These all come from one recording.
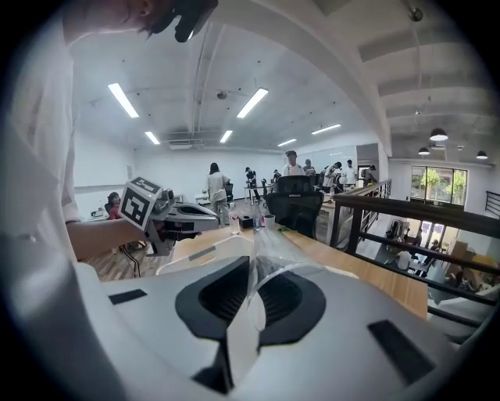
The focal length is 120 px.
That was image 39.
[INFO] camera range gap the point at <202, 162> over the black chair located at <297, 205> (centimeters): 410
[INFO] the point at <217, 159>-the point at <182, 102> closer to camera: point at <182, 102>
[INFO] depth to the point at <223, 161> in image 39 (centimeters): 549
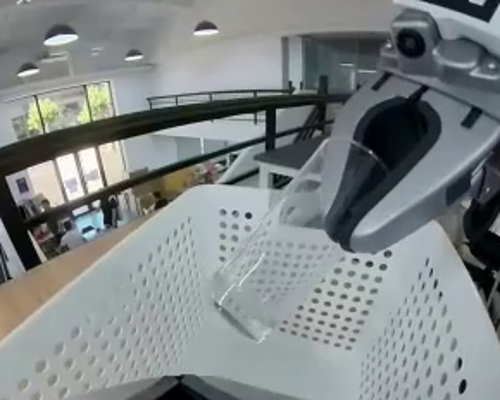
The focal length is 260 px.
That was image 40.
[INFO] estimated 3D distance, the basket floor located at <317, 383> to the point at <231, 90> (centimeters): 683
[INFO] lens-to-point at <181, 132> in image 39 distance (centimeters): 400
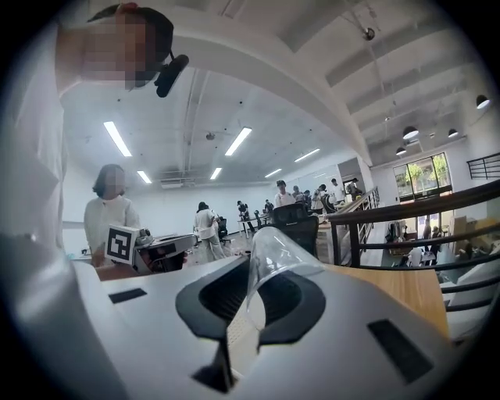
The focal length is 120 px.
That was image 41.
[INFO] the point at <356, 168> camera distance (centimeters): 361
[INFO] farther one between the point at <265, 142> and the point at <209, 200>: point at <209, 200>
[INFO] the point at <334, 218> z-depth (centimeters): 75
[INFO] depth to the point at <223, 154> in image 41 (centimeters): 445
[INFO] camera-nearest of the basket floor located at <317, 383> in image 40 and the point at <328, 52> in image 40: basket floor located at <317, 383> in image 40
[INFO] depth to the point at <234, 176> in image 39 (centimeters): 576
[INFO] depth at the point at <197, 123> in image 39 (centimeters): 363
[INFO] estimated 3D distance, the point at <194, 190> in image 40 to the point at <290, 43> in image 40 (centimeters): 689
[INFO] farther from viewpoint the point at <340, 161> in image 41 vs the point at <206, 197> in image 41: point at <206, 197> in image 41
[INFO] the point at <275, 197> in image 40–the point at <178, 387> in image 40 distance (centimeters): 22
